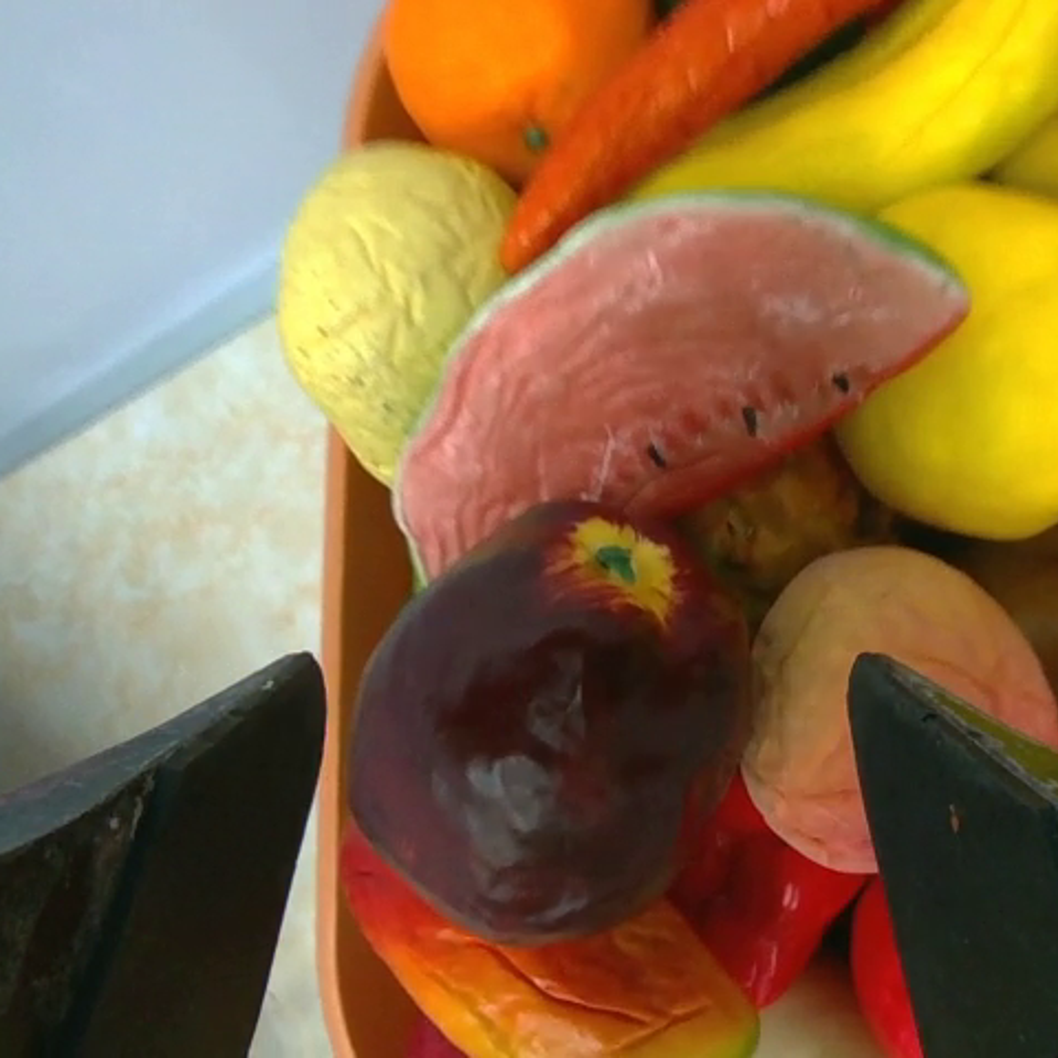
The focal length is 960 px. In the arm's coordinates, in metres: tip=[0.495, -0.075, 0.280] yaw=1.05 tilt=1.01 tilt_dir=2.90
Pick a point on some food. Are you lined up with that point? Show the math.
Food: pixel (549, 721)
Where the gripper would land if lowered straight down: (585, 666)
Error right in the picture: about -0.005 m
Error up in the picture: about -0.007 m
Picture right, in the arm's axes = (cos(yaw), sin(yaw)) = (cos(1.05), sin(1.05)) = (0.498, 0.867)
Picture up, in the arm's axes = (-sin(yaw), cos(yaw)) = (-0.867, 0.498)
Move = error right * picture right + error up * picture up = -0.005 * (0.498, 0.867) + (-0.007) * (-0.867, 0.498) = (0.004, -0.008) m
New position = tip + move = (0.495, -0.075) + (0.004, -0.008) = (0.499, -0.083) m
Length of the move = sqrt(0.004^2 + (-0.008)^2) = 0.009 m
Lined up (within 0.02 m)? 0.009 < 0.02, so yes
